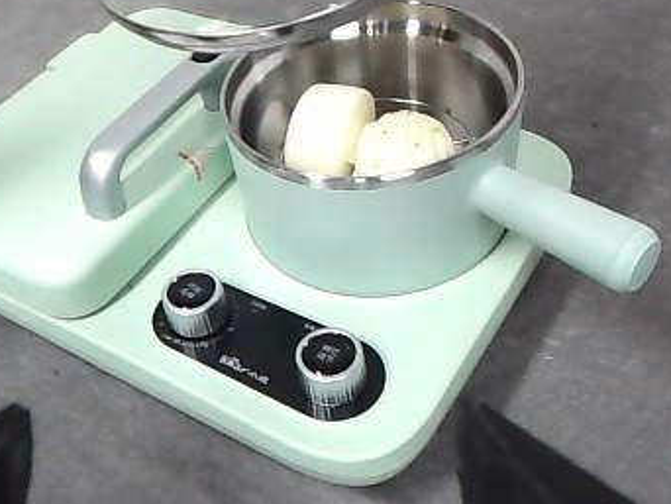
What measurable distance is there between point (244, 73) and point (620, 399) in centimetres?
26.2

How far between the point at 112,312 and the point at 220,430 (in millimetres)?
91

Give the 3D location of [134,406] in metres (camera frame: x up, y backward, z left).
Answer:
(-0.090, -0.504, 0.116)

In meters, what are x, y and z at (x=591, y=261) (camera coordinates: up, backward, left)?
(-0.004, -0.403, -0.111)

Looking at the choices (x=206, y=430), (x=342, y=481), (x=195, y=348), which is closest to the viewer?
(x=342, y=481)

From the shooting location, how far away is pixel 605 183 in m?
0.598

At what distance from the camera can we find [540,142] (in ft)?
1.789

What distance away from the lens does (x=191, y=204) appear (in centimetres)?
52.3

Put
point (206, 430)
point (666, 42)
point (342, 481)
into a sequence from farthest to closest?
1. point (666, 42)
2. point (206, 430)
3. point (342, 481)

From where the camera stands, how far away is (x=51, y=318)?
483 mm

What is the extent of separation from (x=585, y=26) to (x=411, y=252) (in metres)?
0.359

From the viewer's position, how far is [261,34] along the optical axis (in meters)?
0.392

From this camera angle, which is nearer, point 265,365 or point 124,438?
point 265,365

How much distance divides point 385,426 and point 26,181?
0.860 ft

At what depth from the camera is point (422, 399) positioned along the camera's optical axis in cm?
43.0

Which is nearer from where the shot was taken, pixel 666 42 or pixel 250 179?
pixel 250 179

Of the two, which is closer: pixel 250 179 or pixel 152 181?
pixel 250 179

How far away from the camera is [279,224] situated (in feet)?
1.522

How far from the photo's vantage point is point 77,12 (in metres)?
0.828

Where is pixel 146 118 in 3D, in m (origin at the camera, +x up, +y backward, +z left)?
(0.077, -0.496, 0.108)

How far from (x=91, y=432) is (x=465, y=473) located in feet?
1.354

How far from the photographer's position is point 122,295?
0.489m

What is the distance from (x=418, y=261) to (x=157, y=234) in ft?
0.497
